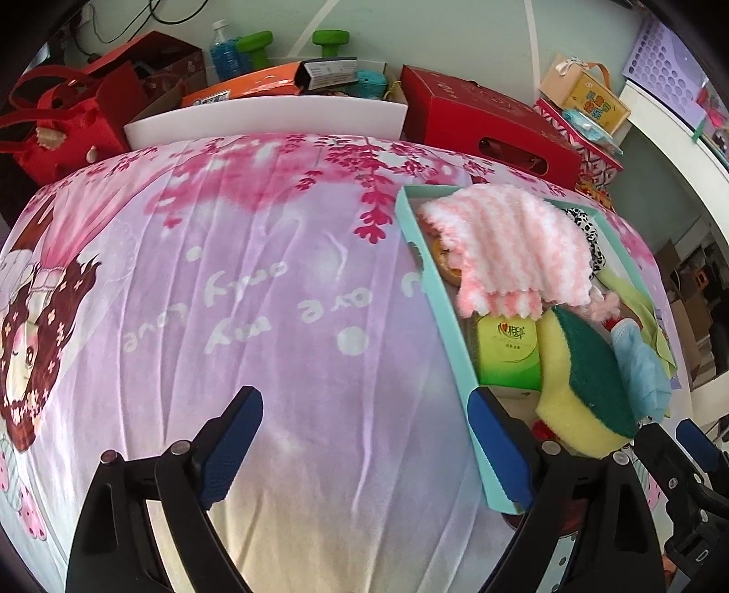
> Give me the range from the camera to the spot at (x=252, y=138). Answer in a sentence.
I'd estimate 0.254 metres.
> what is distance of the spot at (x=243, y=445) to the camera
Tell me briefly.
0.087 metres.
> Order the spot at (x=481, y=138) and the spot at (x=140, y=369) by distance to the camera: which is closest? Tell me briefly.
The spot at (x=140, y=369).
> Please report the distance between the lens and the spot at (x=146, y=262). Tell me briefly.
Roughly 0.164 metres.
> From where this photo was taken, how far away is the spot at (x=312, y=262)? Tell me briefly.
About 0.185 metres.
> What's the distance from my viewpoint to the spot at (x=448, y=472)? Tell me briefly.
Roughly 0.132 metres from the viewpoint.
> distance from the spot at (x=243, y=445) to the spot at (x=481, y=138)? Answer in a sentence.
I get 0.461 metres.
